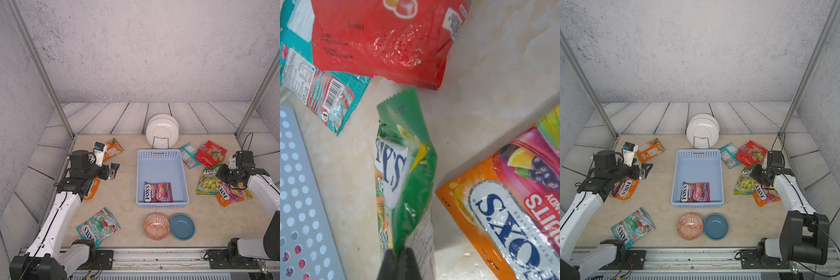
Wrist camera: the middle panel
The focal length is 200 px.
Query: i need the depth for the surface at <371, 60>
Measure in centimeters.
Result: 16.2
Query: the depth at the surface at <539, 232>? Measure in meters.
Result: 0.154
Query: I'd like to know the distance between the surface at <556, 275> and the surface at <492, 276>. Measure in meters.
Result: 0.052
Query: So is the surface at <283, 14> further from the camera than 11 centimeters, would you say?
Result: Yes.
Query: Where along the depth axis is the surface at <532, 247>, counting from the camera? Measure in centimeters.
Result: 15.5
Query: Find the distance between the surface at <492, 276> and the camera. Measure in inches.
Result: 7.2
